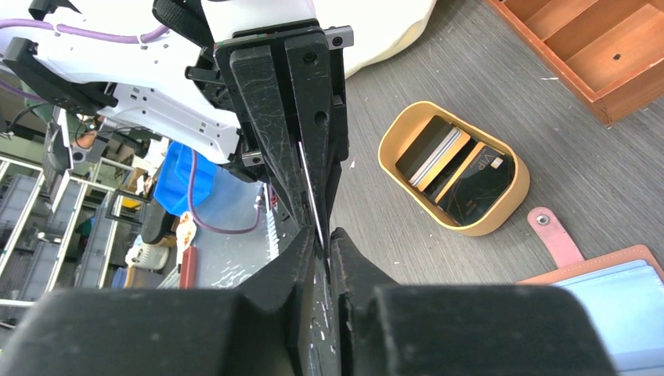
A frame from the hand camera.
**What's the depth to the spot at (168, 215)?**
2.046 m.

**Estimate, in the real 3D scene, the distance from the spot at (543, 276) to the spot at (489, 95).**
0.219 m.

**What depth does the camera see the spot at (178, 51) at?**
0.326 m.

